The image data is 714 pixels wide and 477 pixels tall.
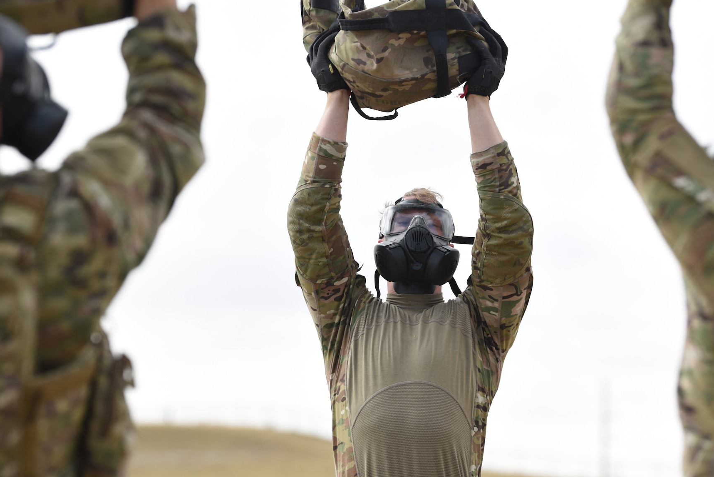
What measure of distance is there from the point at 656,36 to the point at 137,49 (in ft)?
5.55

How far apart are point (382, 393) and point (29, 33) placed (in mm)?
2658

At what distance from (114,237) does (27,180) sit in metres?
0.29

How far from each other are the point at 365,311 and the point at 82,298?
284 centimetres

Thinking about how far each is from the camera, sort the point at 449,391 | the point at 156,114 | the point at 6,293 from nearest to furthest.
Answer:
1. the point at 6,293
2. the point at 156,114
3. the point at 449,391

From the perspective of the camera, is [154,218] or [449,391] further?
[449,391]

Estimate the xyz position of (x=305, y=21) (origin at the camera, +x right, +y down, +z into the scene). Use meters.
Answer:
(-0.30, -1.28, 5.80)

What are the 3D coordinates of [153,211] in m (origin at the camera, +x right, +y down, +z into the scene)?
(-0.62, -0.08, 2.96)

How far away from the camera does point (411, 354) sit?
5.17m

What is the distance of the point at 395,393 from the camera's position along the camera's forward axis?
16.6ft

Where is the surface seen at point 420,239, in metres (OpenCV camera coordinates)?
(0.35, 0.00, 5.49)

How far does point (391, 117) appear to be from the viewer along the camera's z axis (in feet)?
18.2

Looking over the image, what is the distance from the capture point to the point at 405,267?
551 centimetres

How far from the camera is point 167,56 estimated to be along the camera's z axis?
3078 millimetres

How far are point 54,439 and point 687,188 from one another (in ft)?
6.74

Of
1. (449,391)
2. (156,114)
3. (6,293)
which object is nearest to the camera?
(6,293)

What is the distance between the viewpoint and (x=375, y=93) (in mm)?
5182

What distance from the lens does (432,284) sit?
18.4ft

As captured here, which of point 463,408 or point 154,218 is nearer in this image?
point 154,218

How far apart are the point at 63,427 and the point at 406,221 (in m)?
3.14

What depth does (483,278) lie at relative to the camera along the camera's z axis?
5279 millimetres

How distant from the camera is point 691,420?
10.2 feet
